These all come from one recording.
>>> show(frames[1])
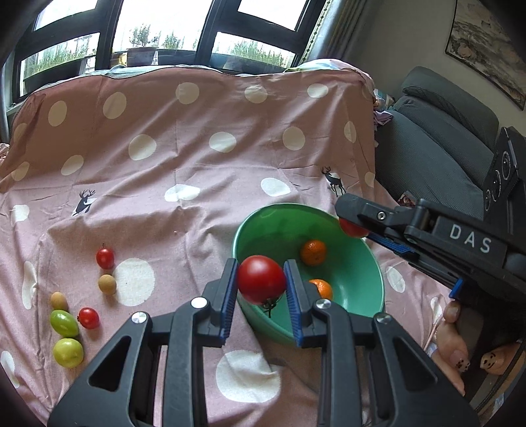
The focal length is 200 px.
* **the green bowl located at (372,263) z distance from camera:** 256 millimetres
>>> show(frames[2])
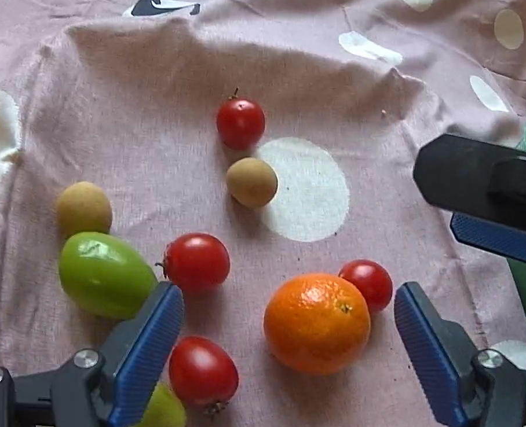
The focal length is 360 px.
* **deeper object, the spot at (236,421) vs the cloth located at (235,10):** the cloth located at (235,10)
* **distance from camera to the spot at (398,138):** 242 millimetres
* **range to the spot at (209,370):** 127 millimetres
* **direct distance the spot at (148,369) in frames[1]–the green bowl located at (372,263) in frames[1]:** 288 millimetres
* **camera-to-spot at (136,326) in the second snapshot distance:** 91 millimetres
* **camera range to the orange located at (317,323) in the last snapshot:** 131 millimetres
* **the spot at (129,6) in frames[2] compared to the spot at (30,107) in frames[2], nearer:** the spot at (30,107) in frames[2]
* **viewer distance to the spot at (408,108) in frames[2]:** 252 millimetres
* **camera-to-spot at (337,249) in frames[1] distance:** 307 millimetres
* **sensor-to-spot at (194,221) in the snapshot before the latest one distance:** 285 millimetres
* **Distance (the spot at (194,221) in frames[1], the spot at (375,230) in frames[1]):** 244 millimetres
